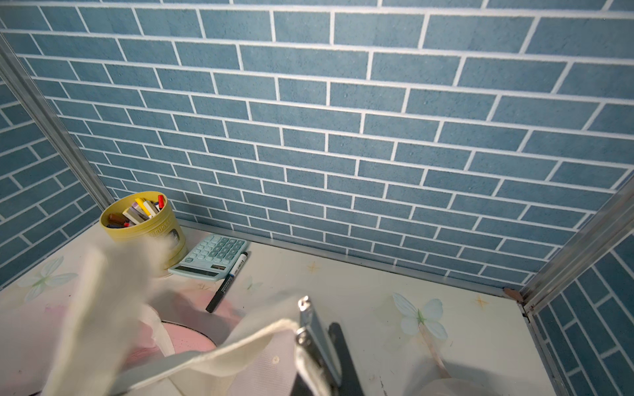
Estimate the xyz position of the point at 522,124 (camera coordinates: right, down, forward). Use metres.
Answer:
(0.306, -0.113, 0.336)

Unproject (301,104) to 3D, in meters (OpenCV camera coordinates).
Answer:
(-0.033, -0.170, 0.404)

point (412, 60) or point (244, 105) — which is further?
point (244, 105)

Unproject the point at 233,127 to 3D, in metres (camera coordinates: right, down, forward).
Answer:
(-0.180, -0.150, 0.464)

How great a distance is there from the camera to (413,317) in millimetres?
472

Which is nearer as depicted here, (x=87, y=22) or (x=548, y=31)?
(x=548, y=31)

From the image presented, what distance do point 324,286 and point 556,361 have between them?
498 millimetres

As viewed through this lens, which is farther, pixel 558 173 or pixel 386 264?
pixel 386 264

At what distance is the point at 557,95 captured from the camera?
30.6cm

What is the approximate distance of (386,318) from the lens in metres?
0.469

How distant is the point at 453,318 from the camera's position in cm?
47.4

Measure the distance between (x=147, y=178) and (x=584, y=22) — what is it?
0.889 m

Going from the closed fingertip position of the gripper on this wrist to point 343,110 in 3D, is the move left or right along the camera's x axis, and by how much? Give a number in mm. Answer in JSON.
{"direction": "right", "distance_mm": 41}

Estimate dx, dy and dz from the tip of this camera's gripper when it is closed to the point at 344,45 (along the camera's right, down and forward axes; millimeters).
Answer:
(36, -277, 243)

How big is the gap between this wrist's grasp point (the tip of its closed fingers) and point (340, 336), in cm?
1.5

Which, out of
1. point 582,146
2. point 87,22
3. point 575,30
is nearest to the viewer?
point 575,30

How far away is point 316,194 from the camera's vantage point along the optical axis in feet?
1.687

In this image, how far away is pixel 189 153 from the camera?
0.535 metres

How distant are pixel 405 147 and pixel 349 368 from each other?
38.9cm

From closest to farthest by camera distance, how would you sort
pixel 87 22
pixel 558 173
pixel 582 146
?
pixel 582 146 → pixel 558 173 → pixel 87 22

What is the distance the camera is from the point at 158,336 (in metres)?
0.385

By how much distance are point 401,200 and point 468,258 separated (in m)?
0.206

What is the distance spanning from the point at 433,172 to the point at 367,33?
24.6 centimetres

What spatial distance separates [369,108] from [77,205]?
0.867 meters

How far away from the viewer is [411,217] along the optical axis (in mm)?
487

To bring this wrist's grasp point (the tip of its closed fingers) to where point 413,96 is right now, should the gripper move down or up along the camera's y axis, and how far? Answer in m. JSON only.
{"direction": "up", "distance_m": 0.213}

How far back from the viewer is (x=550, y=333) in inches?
18.88
